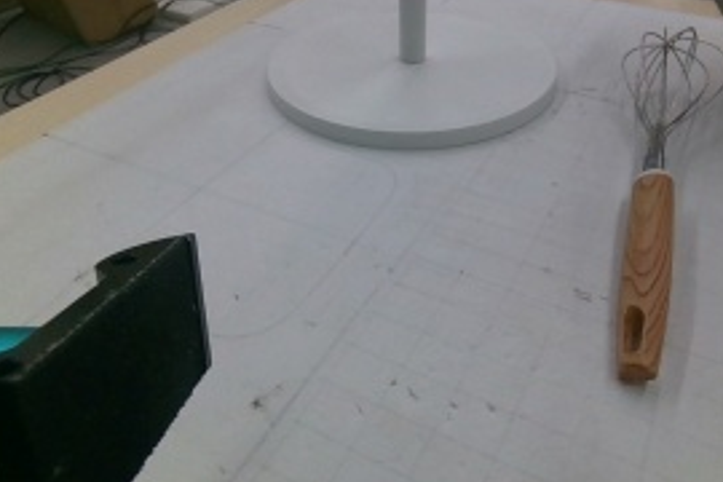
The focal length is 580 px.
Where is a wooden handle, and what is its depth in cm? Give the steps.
Location: (644, 282)
Opposite edges: (623, 273), (671, 279)
Span in pixels = √((671 − 623)² + (279 − 273)²) = 48 px
Actual span ≈ 2.0 cm
Depth = focal length × actual span ÷ span in pixels = 580 × 2.0 ÷ 48 = 24.2 cm
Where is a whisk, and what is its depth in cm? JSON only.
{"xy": [676, 68], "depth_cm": 44.5}
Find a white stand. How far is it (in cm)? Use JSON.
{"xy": [443, 92], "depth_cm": 38.8}
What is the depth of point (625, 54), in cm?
46.3
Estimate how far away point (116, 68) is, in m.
0.44
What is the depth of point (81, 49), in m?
1.93
